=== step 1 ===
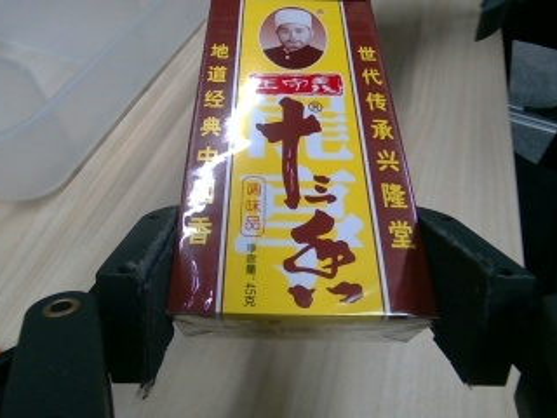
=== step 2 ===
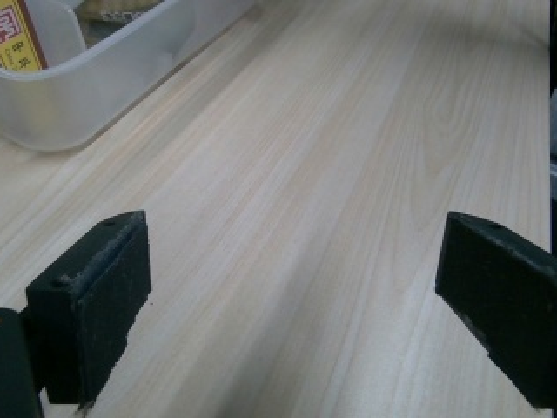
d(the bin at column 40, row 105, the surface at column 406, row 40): 26.4cm
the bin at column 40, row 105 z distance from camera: 14.1cm
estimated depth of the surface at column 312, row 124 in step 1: 10.3cm
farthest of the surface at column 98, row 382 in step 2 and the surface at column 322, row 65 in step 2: the surface at column 322, row 65 in step 2
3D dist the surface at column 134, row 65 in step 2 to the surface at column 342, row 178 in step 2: 11.7cm
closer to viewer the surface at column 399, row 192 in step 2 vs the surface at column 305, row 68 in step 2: the surface at column 399, row 192 in step 2
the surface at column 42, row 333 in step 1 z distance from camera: 5.7cm
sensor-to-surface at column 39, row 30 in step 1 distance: 26.0cm
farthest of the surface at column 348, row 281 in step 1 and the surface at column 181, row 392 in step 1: the surface at column 181, row 392 in step 1
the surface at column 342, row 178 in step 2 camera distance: 20.2cm
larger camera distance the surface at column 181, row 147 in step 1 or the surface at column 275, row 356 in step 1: the surface at column 181, row 147 in step 1
